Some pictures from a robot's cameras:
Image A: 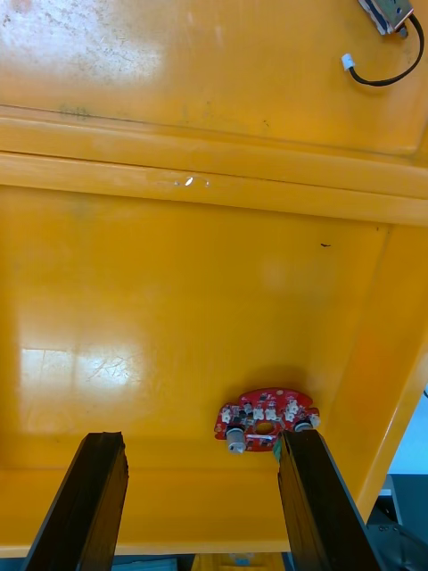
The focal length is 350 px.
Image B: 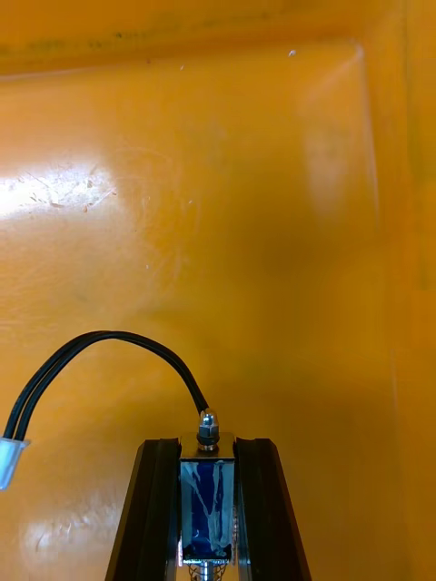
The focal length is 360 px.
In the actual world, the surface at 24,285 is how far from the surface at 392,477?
About 15.2 centimeters.

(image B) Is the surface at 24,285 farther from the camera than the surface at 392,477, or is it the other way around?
The surface at 392,477.

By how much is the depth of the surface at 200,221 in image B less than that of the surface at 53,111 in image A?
9.7 centimeters.

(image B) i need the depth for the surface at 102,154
About 10.9 centimeters.

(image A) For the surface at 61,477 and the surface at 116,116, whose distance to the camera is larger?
The surface at 61,477.

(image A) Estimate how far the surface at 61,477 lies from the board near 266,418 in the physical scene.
About 19.9 centimeters.

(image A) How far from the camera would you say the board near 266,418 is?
About 30.8 centimeters.

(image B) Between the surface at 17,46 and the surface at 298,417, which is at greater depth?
The surface at 298,417.

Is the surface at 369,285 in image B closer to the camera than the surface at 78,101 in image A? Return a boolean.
True

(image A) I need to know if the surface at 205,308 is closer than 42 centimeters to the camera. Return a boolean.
True

